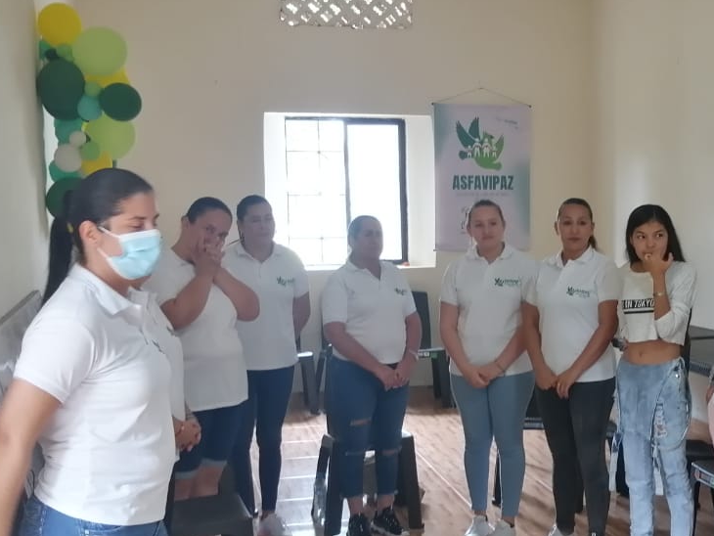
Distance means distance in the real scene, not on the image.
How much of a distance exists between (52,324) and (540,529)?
3.07 metres

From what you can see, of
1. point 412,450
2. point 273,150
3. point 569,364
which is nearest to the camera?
point 569,364

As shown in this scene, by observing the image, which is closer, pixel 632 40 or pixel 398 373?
pixel 398 373

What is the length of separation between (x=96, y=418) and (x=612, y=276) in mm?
2428

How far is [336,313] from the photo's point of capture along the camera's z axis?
4.56 m

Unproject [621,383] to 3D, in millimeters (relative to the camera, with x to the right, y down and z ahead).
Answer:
(967, 425, 3945)

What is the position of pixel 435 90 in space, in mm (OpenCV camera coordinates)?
(571, -1271, 7943)

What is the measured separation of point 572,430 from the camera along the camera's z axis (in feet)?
13.9

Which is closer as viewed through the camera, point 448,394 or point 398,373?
point 398,373

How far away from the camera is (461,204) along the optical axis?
804 cm

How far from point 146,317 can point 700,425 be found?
3273 millimetres

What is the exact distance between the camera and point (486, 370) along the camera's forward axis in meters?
4.35

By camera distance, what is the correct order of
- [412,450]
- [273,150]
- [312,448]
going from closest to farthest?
[412,450] < [312,448] < [273,150]

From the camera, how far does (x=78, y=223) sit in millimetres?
2326

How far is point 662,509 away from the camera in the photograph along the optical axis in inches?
192

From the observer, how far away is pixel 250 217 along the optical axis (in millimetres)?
4631

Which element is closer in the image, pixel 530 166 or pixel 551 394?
pixel 551 394

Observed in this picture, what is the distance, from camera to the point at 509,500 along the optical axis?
4479 mm

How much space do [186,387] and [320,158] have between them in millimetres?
4244

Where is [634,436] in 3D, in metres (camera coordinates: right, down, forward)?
(1.00, 0.61, 3.89)

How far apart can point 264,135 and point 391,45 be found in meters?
1.09

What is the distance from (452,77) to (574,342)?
4.20 metres

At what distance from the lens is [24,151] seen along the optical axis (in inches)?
157
